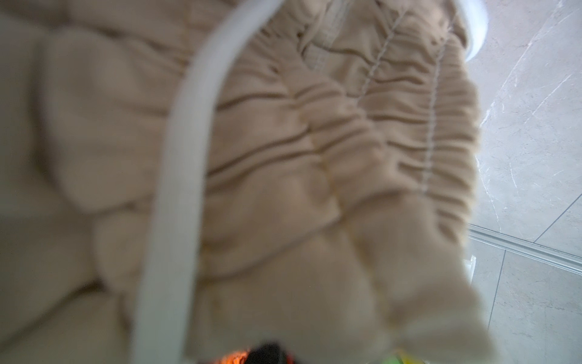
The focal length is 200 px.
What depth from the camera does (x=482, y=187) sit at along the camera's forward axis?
0.500 metres

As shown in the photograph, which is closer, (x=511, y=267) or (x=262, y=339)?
(x=262, y=339)

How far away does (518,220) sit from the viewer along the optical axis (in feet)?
1.768

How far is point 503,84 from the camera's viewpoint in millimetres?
293

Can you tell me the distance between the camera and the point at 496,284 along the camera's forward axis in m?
0.620

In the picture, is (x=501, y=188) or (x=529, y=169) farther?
(x=501, y=188)

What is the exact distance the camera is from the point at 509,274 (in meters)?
0.616

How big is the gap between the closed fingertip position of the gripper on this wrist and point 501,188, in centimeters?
62.0

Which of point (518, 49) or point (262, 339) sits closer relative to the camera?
point (262, 339)

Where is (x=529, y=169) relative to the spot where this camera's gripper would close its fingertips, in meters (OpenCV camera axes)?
(0.462, -0.060, 0.297)

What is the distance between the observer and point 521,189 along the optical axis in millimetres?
444

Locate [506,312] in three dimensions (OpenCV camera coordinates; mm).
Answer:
(622, 373, 585)

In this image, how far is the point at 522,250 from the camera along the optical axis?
2.011 feet

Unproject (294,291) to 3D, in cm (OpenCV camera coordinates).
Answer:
(0.2, 4.6, 8.6)

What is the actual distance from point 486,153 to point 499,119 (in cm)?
9.6

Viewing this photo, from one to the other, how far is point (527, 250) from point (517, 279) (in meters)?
0.088

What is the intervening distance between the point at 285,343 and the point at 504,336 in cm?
85.9

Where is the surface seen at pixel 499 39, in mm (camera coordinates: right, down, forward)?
(262, -158, 254)

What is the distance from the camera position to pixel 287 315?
0.257ft

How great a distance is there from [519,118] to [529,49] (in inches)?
4.68

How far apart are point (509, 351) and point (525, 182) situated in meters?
0.463

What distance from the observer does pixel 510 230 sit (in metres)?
0.594

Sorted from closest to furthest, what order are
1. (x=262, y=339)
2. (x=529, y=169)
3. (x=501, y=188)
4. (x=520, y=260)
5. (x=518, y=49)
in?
1. (x=262, y=339)
2. (x=518, y=49)
3. (x=529, y=169)
4. (x=501, y=188)
5. (x=520, y=260)

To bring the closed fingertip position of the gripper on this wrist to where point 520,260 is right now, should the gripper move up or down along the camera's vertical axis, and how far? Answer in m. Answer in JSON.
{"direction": "down", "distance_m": 0.192}

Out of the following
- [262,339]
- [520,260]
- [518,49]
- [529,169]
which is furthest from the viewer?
[520,260]

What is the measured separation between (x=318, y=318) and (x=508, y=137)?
1.566 feet
